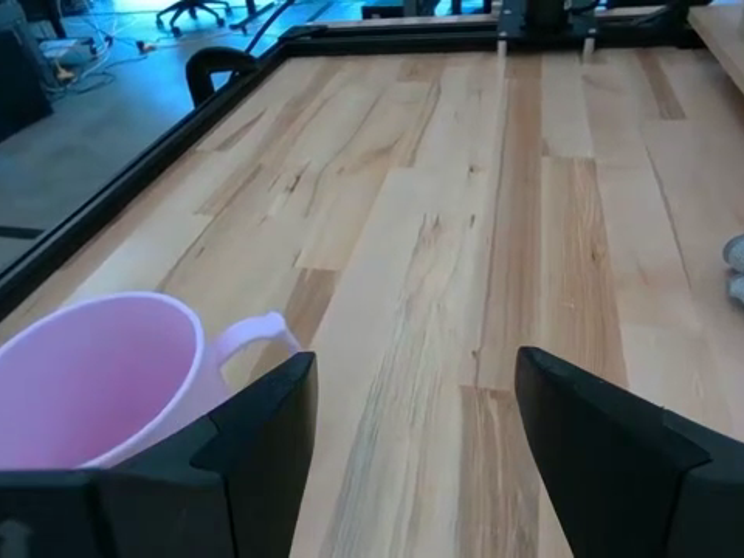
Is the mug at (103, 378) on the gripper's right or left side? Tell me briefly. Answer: Hmm, left.
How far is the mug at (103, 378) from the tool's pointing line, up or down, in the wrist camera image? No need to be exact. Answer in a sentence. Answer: That's 2 inches down, gripper frame.
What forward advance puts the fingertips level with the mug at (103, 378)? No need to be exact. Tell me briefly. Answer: About 4 inches along the axis.
